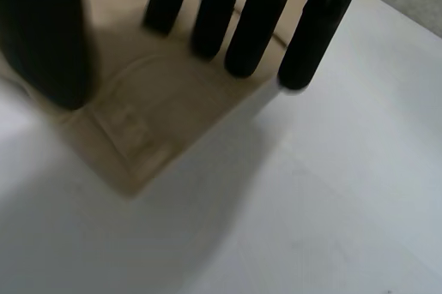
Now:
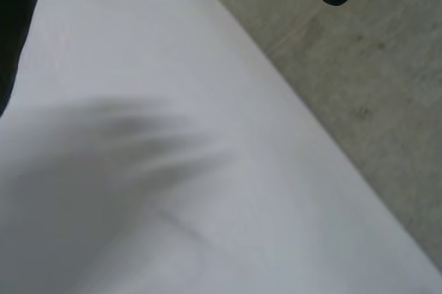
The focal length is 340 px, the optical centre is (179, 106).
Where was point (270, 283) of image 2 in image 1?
[334, 99]
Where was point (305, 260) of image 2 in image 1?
[361, 78]
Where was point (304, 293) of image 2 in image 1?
[369, 102]
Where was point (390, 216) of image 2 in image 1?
[435, 37]
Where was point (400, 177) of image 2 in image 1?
out of view
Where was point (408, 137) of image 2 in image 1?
out of view
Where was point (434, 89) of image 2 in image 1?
out of view
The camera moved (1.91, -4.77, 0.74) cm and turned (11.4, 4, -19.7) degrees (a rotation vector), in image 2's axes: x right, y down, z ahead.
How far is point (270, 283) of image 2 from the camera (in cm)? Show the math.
Same point in image 1: (334, 99)
Lens distortion: small
Corrected for the turn = (334, 99) rotated by (-11.4, -4, 19.7) degrees = (293, 215)
Disparity in y = 215 - 283 = -68 px
Pixels from centre = 215 - 106 = 109 px
Depth = (focal length * move down - pixels from centre * move ahead) / disparity = (340 * (-4.77) - 109 * 0.74) / (-68) = (-1621.8 - 80.66) / (-68) = -1702.46 / (-68) = 25.0 cm
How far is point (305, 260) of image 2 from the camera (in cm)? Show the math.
Same point in image 1: (361, 78)
Lens distortion: small
Corrected for the turn = (361, 78) rotated by (-11.4, -4, 19.7) degrees = (323, 203)
Disparity in y = 203 - 260 = -57 px
Pixels from centre = 203 - 106 = 97 px
Depth = (focal length * move down - pixels from centre * move ahead) / disparity = (340 * (-4.77) - 97 * 0.74) / (-57) = (-1621.8 - 71.78) / (-57) = -1693.58 / (-57) = 29.7 cm
